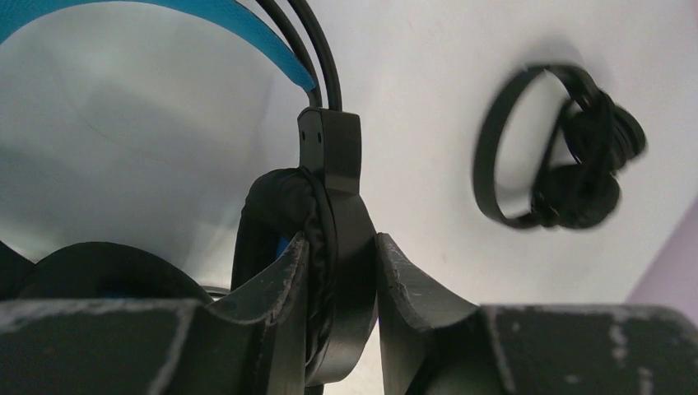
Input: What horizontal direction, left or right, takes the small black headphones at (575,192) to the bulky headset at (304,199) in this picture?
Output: left
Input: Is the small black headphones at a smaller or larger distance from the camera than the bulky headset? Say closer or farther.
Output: farther
